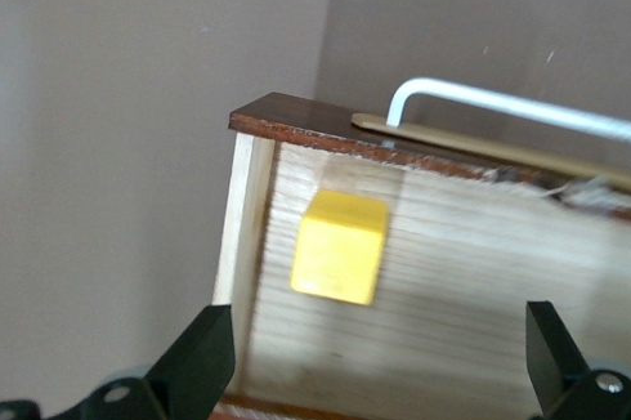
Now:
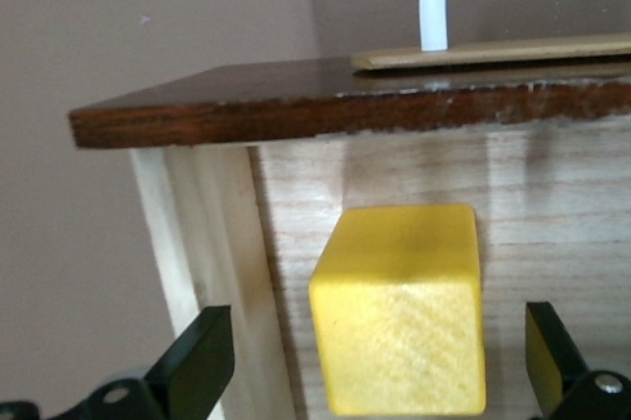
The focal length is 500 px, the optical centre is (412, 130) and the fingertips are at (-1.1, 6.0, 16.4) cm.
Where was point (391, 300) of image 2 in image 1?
[340, 236]
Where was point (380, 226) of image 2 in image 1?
[338, 201]
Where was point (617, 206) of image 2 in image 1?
[462, 224]
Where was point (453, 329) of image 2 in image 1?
[366, 257]
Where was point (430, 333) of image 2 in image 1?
[354, 257]
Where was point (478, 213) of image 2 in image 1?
[390, 209]
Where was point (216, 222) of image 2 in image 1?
[256, 177]
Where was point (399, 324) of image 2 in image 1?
[340, 249]
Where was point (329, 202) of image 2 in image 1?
[311, 182]
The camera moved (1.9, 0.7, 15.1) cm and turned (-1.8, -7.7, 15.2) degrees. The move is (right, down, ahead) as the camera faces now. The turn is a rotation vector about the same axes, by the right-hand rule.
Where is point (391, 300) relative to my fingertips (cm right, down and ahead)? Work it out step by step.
Same point in image 1: (340, 236)
Lens distortion: small
Corrected for the turn = (340, 236) rotated by (1.8, 7.7, -15.2) degrees = (435, 225)
Shift in y = 225 − 300 = -75 px
Pixels from centre = 225 − 130 = 95 px
Depth = (focal length × move down − pixels from centre × move ahead) / shift = (500 × 0.7 − 95 × 15.1) / (-75) = (350 − 1434.5) / (-75) = -1084.5 / (-75) = 14.5 cm
Right of the camera = (x − centre x) × depth / focal length = (391 − 412) × 14.5 / 500 = -0.6 cm
Down from the camera = (y − centre y) × depth / focal length = (300 − 130) × 14.5 / 500 = 4.9 cm
Offset = (right, down, depth) − fingertips = (-0.6, 4.9, 14.5) − (-1.1, 6.0, 16.4) = (0.5, -1.1, -1.9) cm
If I closed now, would that point be between the fingertips? maybe
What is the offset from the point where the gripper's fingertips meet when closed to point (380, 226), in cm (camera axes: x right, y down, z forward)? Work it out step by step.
Same point in image 1: (338, 201)
Lens distortion: small
Corrected for the turn = (338, 201) rotated by (1.8, 7.7, -15.2) degrees = (424, 193)
Shift in x = 424 − 380 = 44 px
Pixels from centre = 424 − 412 = 12 px
Depth = (focal length × move right − pixels from centre × move ahead) / shift = (500 × 1.9 − 12 × 15.1) / 44 = (950 − 181.2) / 44 = 768.8 / 44 = 17.5 cm
Right of the camera = (x − centre x) × depth / focal length = (380 − 412) × 17.5 / 500 = -1.1 cm
Down from the camera = (y − centre y) × depth / focal length = (226 − 130) × 17.5 / 500 = 3.4 cm
Offset = (right, down, depth) − fingertips = (-1.1, 3.4, 17.5) − (-1.1, 6.0, 16.4) = (0.0, -2.6, 1.1) cm
If I closed now, would that point be between the fingertips? no
